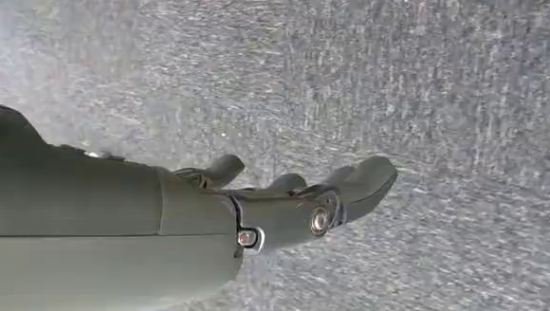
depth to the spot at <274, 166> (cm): 88.1
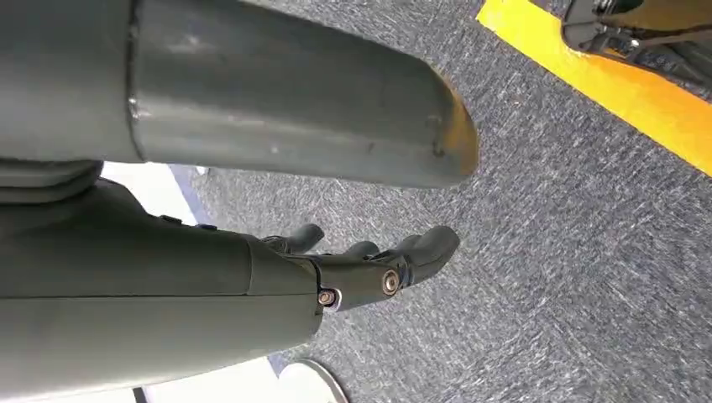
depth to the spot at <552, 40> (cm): 54.5
